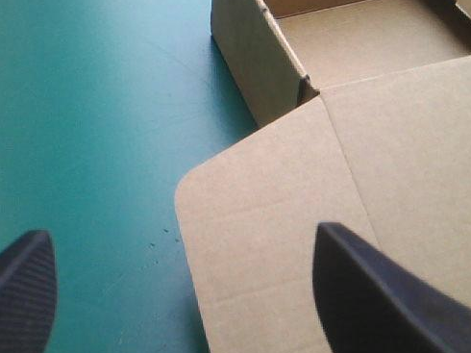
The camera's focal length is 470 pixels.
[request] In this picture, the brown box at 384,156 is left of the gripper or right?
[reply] right
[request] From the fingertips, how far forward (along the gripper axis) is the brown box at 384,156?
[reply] 3.7 in
